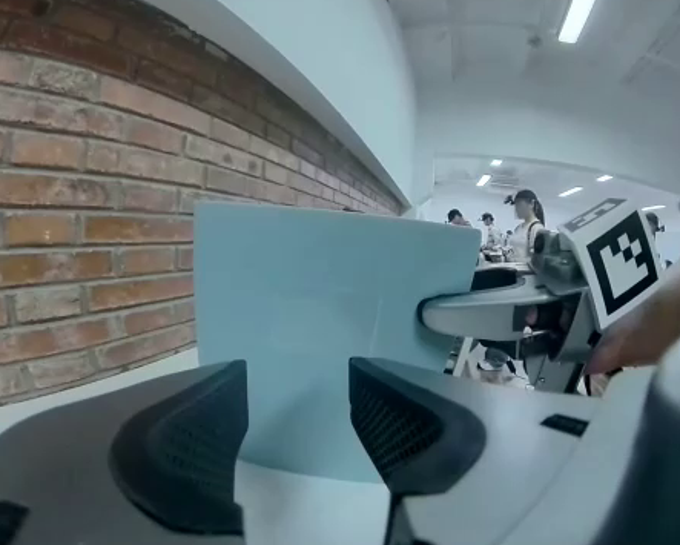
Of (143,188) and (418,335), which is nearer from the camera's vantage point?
(418,335)

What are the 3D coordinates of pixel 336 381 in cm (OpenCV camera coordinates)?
(-0.1, 8.1, 16.7)

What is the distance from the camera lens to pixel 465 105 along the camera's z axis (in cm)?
231.3

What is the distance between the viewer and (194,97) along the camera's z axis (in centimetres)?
33.2

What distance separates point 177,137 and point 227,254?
0.38 m

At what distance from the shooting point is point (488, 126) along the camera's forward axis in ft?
7.46

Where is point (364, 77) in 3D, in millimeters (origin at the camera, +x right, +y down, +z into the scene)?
(137, -813, 792)

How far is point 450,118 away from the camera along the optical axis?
2.41m

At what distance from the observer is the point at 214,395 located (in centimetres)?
6.6

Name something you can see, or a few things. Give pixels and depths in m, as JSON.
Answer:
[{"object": "blue box", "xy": [318, 313], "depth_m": 0.158}]

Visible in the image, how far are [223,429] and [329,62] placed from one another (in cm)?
81.8

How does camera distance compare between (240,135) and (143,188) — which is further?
(240,135)

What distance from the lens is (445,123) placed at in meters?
2.44

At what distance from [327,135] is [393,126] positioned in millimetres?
768

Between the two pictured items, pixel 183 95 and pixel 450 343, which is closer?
pixel 450 343

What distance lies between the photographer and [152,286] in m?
0.35

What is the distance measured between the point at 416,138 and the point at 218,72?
2812 millimetres

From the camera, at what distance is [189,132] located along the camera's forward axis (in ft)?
1.15
